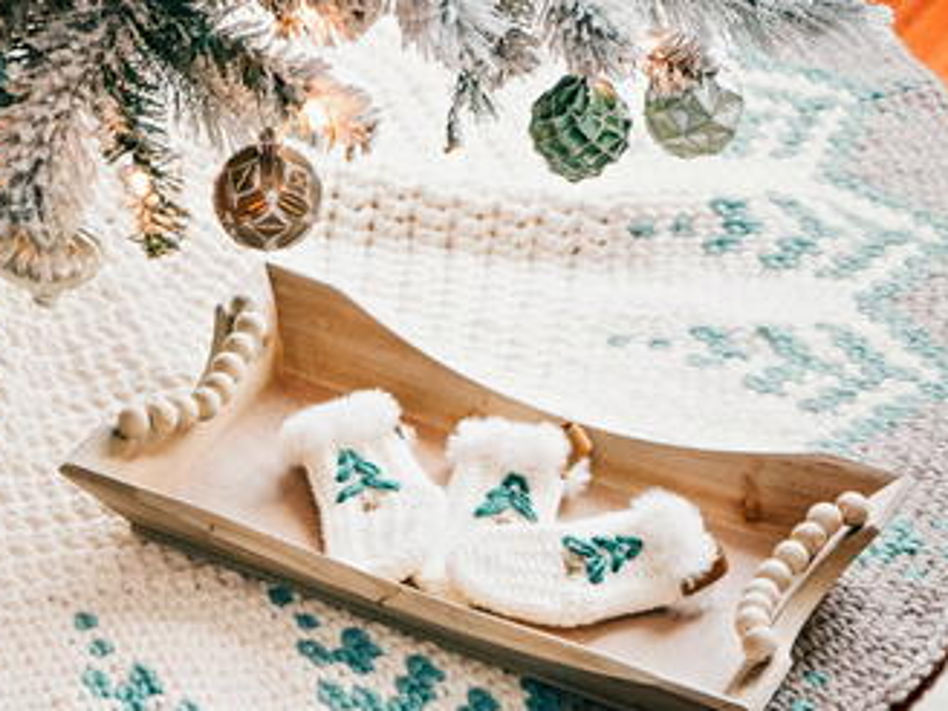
nearer of the wooden tray at [619, 660] and the spot at pixel [799, 91]:
The wooden tray at [619, 660].
the wooden tray at [619, 660] → the spot at pixel [799, 91] length:
0.65 m.
the spot at pixel [700, 293] distance from lens:
1.93 m.
